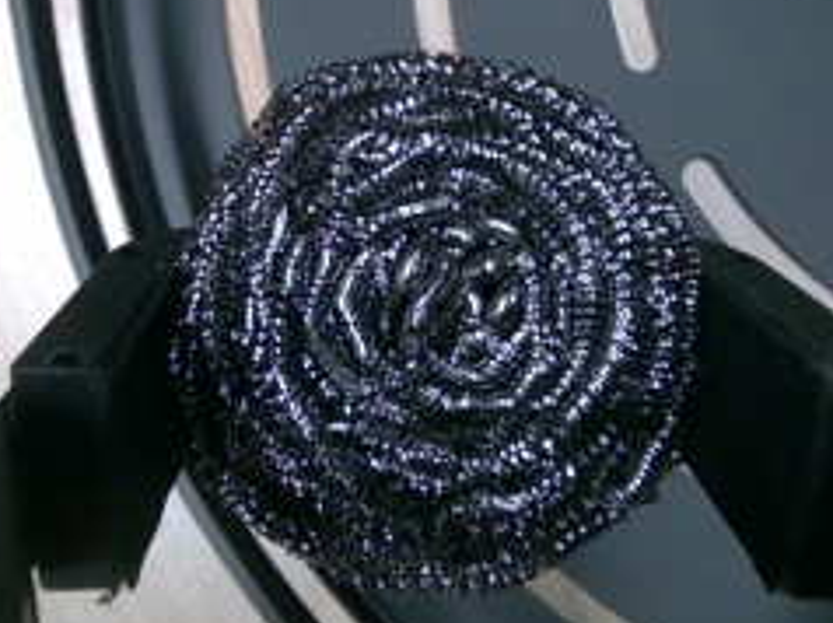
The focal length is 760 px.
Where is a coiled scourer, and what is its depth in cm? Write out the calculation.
Position in the image: (435, 348)
Edge pixels: (407, 589), (468, 61)
Size in pixels = √((468 - 407)² + (589 - 61)²) = 532 px
Physical size ≈ 5.7 cm
Depth = focal length × physical size / size in pixels = 760 × 5.7 / 532 = 8.1 cm
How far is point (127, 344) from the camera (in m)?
0.073
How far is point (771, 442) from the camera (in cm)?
7.3
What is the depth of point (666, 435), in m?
0.082
